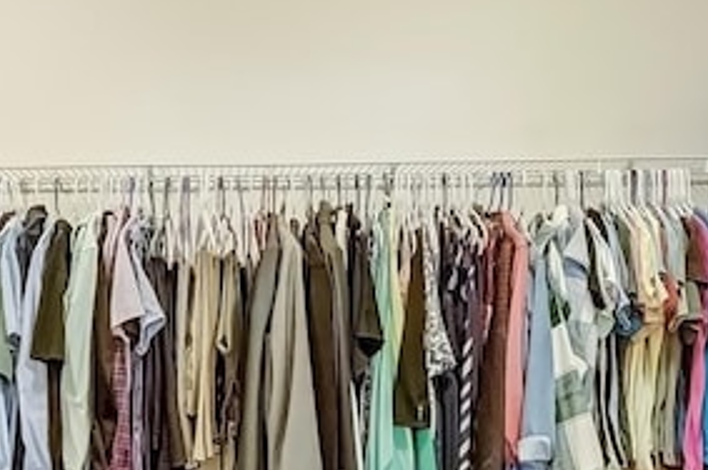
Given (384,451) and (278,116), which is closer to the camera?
(384,451)

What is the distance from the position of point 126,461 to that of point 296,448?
1.40 feet

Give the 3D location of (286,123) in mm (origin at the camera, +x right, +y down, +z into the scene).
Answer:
(-230, -348, 2463)

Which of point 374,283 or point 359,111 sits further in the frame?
point 359,111

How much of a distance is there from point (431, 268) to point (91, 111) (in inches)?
47.8

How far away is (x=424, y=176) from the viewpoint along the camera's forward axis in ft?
7.88

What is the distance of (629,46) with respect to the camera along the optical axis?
2.67m

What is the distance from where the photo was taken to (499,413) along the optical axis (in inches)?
73.3

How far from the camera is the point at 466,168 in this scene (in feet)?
8.03

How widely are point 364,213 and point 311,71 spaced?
53 cm

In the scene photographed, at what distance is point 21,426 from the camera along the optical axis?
1.67m

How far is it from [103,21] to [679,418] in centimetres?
205

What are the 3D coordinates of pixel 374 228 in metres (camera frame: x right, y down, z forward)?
(0.04, -0.01, 1.94)

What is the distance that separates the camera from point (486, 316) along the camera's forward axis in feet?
6.35

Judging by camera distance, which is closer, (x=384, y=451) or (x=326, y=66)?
(x=384, y=451)

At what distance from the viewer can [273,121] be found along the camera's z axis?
2.46 meters

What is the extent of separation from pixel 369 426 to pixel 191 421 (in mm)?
439

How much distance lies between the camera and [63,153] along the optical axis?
233 cm

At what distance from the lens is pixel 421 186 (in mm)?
2404

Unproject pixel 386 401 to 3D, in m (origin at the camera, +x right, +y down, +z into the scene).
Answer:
(0.07, 0.41, 1.82)

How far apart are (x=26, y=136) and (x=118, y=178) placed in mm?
341
